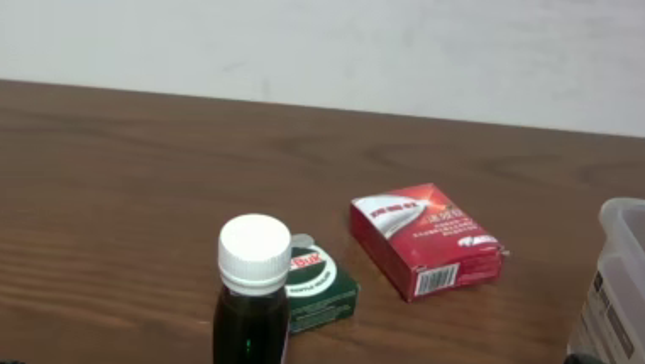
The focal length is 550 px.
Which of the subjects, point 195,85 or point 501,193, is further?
point 195,85

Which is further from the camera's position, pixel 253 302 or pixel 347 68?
pixel 347 68

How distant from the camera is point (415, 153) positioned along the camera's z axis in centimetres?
54.4

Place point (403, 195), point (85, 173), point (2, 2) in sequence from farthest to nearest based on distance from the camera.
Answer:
point (2, 2)
point (85, 173)
point (403, 195)

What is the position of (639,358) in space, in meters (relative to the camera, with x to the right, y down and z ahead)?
(0.136, 0.076, 0.245)

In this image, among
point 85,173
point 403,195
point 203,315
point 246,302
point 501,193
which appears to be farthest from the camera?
point 501,193

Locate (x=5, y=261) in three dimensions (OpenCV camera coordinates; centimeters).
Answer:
(-21.1, 5.3, 34.9)

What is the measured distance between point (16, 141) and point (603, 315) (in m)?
0.483

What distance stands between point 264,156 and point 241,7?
165 mm

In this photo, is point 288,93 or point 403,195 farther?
point 288,93

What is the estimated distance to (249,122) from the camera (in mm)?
569

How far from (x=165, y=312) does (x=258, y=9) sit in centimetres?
34.7

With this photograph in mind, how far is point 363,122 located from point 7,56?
1.320ft

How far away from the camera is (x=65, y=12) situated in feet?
1.847

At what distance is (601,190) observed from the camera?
51.9 centimetres

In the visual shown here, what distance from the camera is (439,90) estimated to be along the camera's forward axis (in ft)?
1.981

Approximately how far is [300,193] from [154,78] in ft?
0.826

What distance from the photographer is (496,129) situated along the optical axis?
0.616 metres

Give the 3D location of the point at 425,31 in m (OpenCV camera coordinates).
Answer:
(0.104, -0.153, 0.570)

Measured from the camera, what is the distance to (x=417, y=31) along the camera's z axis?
0.570 metres

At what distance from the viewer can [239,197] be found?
446mm

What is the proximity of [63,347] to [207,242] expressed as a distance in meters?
0.124

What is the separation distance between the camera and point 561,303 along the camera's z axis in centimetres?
37.6
